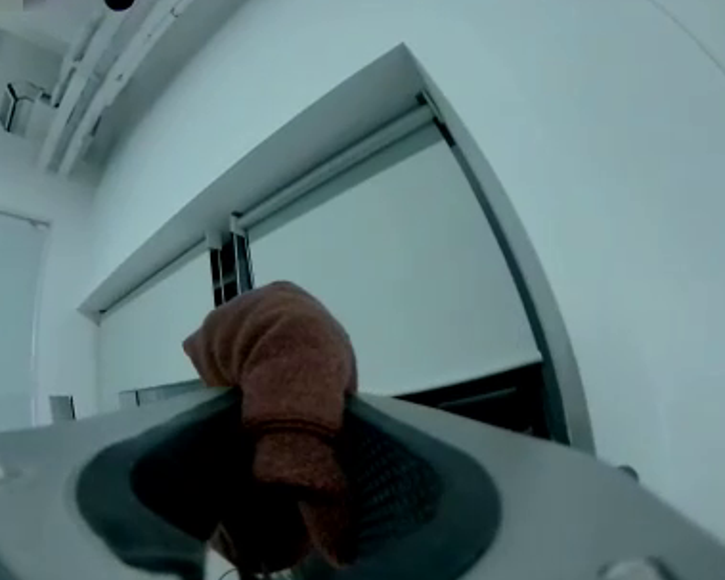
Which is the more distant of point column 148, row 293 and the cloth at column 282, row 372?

point column 148, row 293

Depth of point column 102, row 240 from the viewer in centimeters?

119.2

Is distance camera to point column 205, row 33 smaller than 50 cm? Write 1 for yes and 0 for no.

0

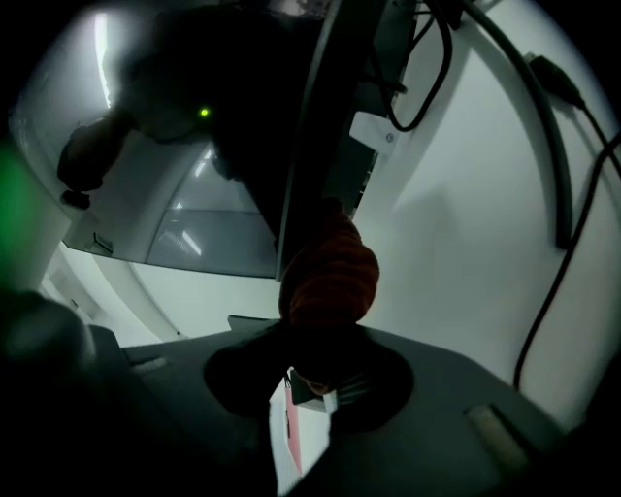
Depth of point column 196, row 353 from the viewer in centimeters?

4.0

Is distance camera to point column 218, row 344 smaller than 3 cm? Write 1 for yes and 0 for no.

0

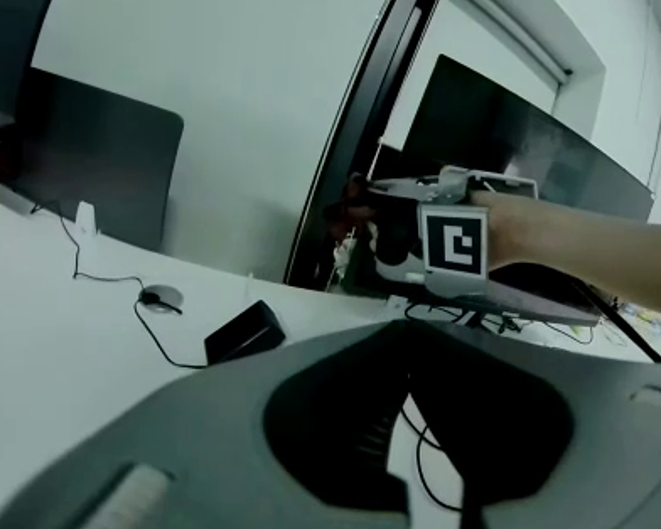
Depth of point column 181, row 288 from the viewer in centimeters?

43.4

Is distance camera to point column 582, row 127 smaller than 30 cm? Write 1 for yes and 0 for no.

0

